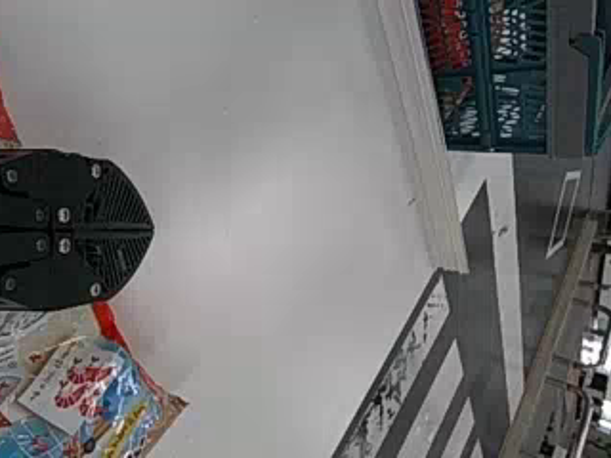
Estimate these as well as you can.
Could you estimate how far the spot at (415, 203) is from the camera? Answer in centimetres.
50.1
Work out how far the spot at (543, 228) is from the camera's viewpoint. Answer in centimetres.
485.1
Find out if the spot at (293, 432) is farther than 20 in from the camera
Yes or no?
no
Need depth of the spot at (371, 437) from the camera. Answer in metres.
2.358
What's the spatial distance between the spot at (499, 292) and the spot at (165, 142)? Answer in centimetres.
414.5
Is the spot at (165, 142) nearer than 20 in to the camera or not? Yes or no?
yes
